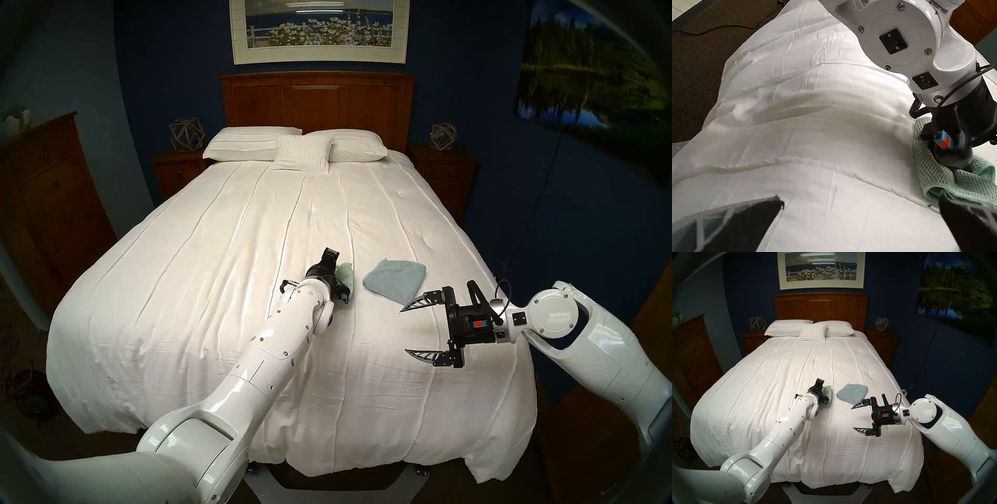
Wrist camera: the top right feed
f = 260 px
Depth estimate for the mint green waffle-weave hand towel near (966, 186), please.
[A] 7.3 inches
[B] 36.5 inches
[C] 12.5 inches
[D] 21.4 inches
[C]
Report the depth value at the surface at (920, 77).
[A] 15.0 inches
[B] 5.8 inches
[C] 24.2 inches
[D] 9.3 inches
[D]
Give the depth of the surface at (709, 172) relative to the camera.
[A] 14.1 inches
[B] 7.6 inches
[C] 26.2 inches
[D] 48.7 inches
[A]
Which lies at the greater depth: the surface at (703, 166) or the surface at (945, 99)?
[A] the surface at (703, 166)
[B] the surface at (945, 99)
[A]
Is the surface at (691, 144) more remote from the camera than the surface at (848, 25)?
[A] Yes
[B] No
[A]
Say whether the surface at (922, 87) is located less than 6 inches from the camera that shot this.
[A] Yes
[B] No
[B]
